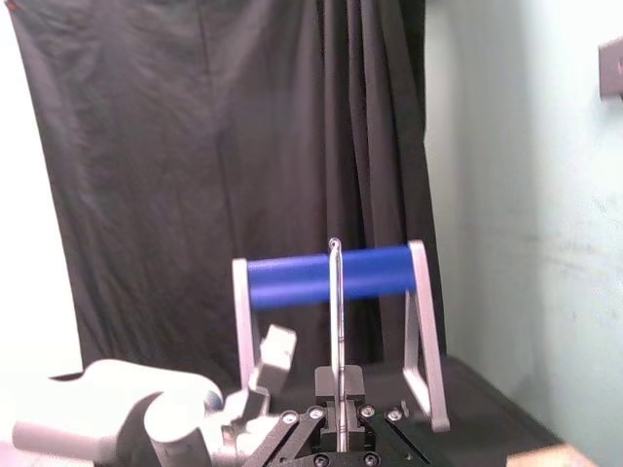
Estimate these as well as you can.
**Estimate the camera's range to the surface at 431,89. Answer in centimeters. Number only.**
130.6

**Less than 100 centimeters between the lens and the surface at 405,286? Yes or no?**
Yes.

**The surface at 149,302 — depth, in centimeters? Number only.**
138.6

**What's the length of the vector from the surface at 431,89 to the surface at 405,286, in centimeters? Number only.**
96.1

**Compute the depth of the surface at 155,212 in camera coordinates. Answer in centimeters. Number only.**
134.0

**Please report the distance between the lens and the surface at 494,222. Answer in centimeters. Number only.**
105.8

